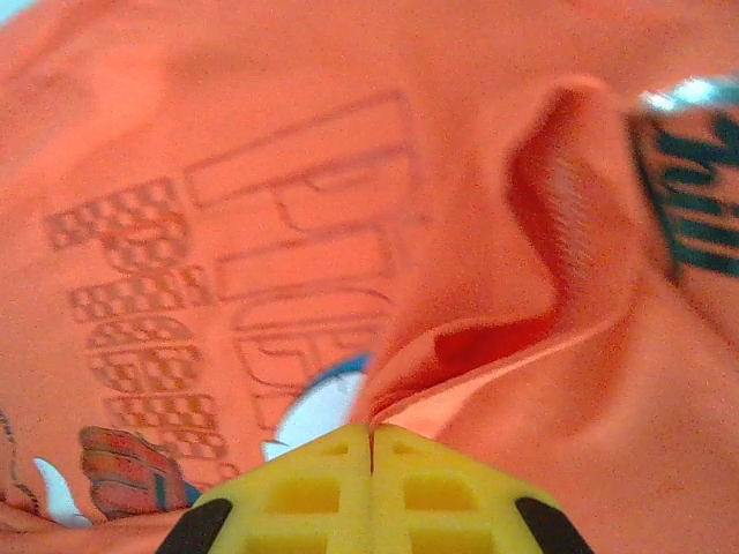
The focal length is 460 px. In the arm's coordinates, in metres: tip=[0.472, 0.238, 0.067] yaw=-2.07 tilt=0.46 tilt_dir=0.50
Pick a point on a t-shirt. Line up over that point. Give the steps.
T-shirt: at (291, 219)
Spot straight below the gripper: (407, 398)
Error right in the image ≈ -0.047 m
Error up in the image ≈ 0.042 m
Image right, in the arm's axes = (cos(yaw), sin(yaw)) = (cos(-2.07), sin(-2.07)) = (-0.479, -0.878)
Image up, in the arm's axes = (-sin(yaw), cos(yaw)) = (0.878, -0.479)
Move = error right × image right + error up × image up = -0.047 × (-0.479, -0.878) + 0.042 × (0.878, -0.479) = (0.059, 0.021) m
Goal = tip + move = (0.472, 0.238) + (0.059, 0.021) = (0.531, 0.259) m
Distance to move = √(0.059² + 0.021²) = 0.063 m
Lined up to begin with (within 0.02 m)? 0.063 ≥ 0.02, so no
